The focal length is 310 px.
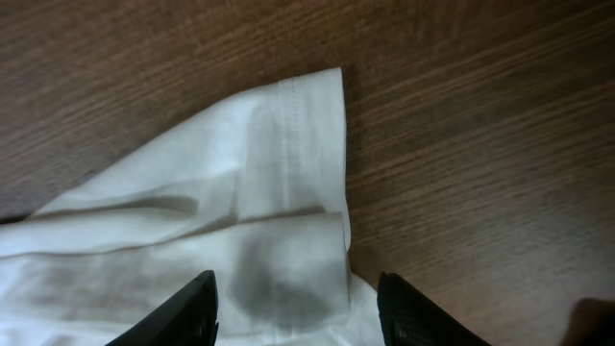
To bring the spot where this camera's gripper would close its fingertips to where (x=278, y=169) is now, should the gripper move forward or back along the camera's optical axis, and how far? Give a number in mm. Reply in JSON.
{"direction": "forward", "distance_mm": 21}

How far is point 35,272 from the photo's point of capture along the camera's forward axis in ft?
0.455

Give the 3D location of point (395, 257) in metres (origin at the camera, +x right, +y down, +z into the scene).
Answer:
(0.040, 0.038, 0.138)

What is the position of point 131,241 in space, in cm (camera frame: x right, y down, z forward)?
(-7.5, 3.0, 13.4)

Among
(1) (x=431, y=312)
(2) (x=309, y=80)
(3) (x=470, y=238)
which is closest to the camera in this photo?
(1) (x=431, y=312)

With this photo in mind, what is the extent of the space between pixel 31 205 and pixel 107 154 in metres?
0.045

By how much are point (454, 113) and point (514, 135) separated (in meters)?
0.027

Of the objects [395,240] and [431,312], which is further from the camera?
[395,240]

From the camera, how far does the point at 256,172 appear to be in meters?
0.118

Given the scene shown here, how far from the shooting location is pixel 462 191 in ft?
0.436

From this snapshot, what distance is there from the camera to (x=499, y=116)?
12.8 centimetres

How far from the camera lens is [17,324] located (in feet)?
0.459

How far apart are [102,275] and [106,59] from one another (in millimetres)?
94

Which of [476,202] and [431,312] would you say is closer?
[431,312]

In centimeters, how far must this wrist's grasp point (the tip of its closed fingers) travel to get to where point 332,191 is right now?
3.8

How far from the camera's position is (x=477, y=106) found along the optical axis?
0.127m

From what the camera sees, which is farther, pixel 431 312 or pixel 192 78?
pixel 192 78

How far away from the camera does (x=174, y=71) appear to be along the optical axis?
0.428ft

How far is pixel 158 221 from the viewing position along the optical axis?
0.131 meters

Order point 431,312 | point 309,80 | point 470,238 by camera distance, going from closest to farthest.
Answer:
point 431,312
point 309,80
point 470,238

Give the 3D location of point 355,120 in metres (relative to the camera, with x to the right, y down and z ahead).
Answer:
(0.021, -0.021, 0.130)

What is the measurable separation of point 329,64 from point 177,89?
65mm

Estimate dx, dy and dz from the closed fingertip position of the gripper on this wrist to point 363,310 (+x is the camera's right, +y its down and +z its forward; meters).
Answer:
(0.026, 0.026, 0.042)

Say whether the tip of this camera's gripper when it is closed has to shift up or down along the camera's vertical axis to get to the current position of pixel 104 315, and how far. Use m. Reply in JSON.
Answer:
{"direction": "down", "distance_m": 0.028}

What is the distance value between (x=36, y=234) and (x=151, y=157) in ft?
0.214

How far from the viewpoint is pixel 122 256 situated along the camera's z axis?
135 mm

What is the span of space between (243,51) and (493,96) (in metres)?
0.104
